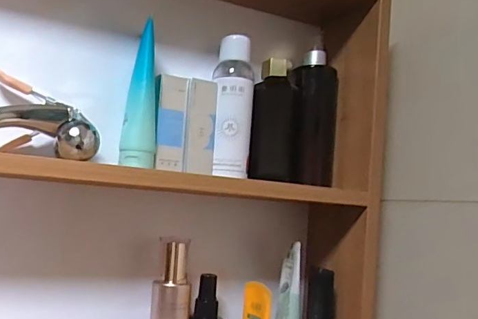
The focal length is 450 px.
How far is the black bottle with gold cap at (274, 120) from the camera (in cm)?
52.6
